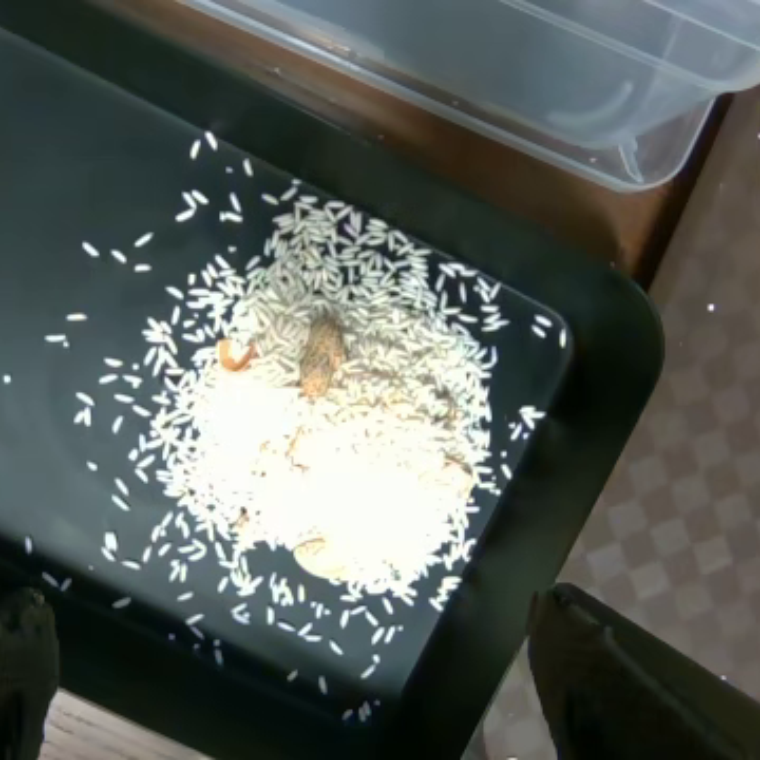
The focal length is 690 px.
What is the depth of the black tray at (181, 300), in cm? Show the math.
Actual span ≈ 17.4 cm
Edges: (52, 570), (276, 102)
Span in the image = √((276 - 52)² + (570 - 102)²) = 519 px
Depth = focal length · actual span / span in the image = 690 · 17.4 / 519 = 23.1 cm
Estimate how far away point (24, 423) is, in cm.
23.8
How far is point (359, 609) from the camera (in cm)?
24.5
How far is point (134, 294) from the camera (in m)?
0.24
